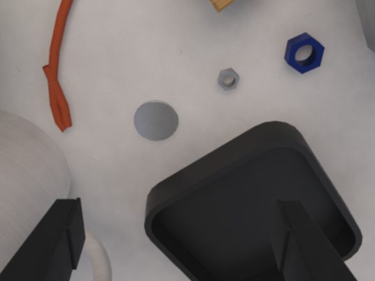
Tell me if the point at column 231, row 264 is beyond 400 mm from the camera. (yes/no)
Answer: no
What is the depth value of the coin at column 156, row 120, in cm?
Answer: 22.1 cm
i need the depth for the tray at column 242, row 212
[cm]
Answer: 25.3 cm
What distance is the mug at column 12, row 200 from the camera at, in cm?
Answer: 17.6 cm
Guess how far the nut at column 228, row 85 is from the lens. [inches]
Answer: 8.3 in
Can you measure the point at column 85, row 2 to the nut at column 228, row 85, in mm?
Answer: 79 mm
